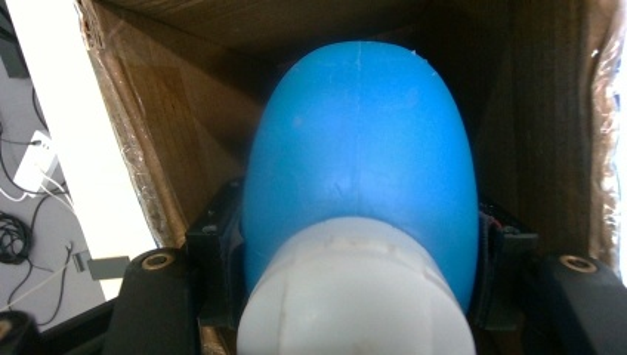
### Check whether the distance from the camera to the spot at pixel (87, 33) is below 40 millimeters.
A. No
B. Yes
A

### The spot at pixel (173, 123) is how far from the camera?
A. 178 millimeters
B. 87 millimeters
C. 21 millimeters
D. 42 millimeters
B

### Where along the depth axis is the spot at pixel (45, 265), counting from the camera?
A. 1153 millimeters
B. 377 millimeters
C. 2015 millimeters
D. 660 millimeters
A

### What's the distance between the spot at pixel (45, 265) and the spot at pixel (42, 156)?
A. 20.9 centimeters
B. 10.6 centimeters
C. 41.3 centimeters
C

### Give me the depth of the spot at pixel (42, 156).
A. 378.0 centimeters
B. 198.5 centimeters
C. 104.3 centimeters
C

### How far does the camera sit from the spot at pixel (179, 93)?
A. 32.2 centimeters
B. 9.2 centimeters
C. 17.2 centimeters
B

